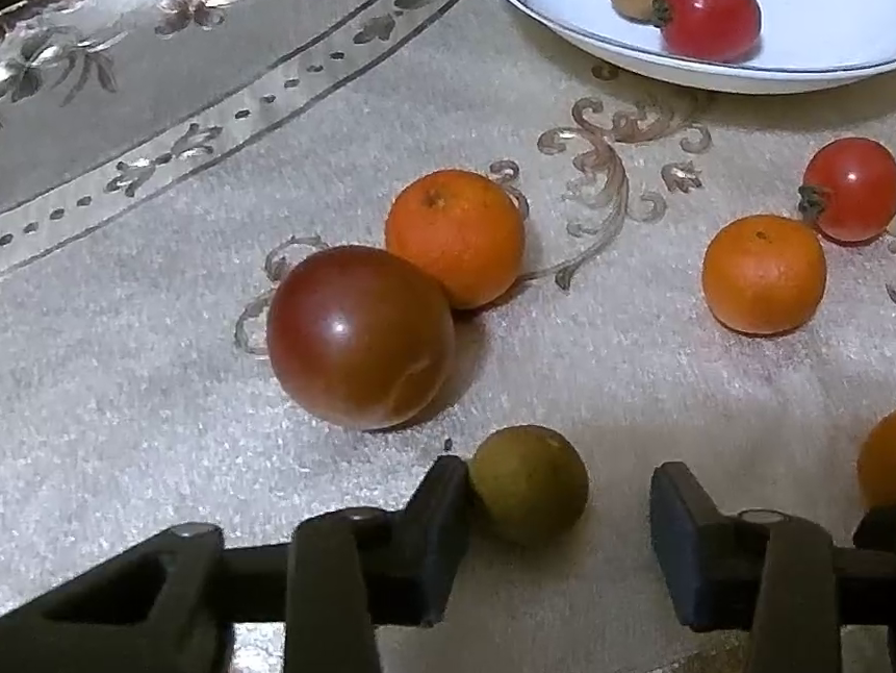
From the camera's viewpoint, would 'go right of the small red tomato at [853, 190]' be a good hint for finding the large dark tomato at [359, 335]? Answer: no
Suppose the small red tomato at [853, 190] is rotated so it points at the small olive-green fruit at [529, 483]. Does it then point right or left in the camera's view? Answer: left
If you crop this photo a little at a time from the bottom edge, which of the large dark tomato at [359, 335] or the small red tomato at [853, 190] gets cut off first? Answer: the large dark tomato
If a tool must reach the large dark tomato at [359, 335] from the side not facing the small olive-green fruit at [529, 483], is that left or right, from the camera's view? Answer: left
